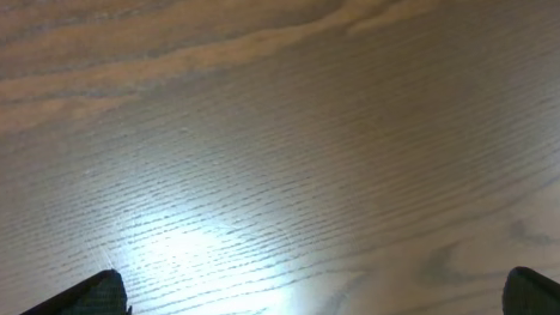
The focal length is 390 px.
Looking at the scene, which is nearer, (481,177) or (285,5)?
(285,5)

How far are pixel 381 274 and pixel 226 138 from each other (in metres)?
0.164

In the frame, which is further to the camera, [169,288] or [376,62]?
[169,288]

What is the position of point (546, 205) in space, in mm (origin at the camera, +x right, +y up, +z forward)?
(218, -39, 300)

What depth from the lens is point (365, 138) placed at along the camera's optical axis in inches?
10.64

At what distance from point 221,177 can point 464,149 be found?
17.8 cm

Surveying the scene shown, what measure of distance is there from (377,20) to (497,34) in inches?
3.42

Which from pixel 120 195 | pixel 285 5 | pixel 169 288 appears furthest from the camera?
pixel 169 288

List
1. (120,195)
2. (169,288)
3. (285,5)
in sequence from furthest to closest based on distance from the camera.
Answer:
(169,288) → (120,195) → (285,5)

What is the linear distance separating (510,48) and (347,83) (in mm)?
119

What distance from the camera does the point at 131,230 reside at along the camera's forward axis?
0.907 ft

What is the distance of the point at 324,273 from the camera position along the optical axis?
11.84 inches

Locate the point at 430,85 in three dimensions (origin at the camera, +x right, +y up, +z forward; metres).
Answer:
(0.105, 0.050, 0.263)

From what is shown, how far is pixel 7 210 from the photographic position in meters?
0.265

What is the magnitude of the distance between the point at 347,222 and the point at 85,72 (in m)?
0.201

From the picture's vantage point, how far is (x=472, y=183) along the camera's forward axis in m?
0.288

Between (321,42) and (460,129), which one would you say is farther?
(460,129)

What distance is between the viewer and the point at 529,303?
8.0 cm

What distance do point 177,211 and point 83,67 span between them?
10.8cm

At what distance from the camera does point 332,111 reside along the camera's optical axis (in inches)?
10.36

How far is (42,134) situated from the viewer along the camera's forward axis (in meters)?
0.253

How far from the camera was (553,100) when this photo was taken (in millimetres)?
274

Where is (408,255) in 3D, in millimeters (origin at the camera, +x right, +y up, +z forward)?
(103, -78, 303)
